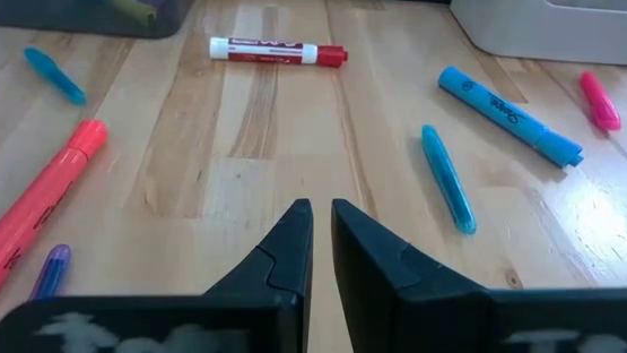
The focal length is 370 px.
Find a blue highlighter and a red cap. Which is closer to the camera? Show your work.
Blue highlighter: pixel (551, 145), depth: about 26.2 cm
Red cap: pixel (331, 52), depth: about 32.4 cm
Depths: 26.2 < 32.4
Closer to the camera: blue highlighter
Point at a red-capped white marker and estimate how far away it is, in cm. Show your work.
Position in the image: (228, 49)
Edges: (209, 48), (347, 55)
Span in pixels = sqrt((347 - 209)^2 + (55 - 48)^2) = 138 px
Real span: about 12.0 cm
Distance = focal length * real span / span in pixels = 370 * 12.0 / 138 = 32.2 cm
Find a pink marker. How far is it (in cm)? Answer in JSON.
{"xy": [604, 114], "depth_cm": 30.2}
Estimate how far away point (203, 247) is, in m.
0.198
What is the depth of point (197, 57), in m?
0.328
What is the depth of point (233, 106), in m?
0.283
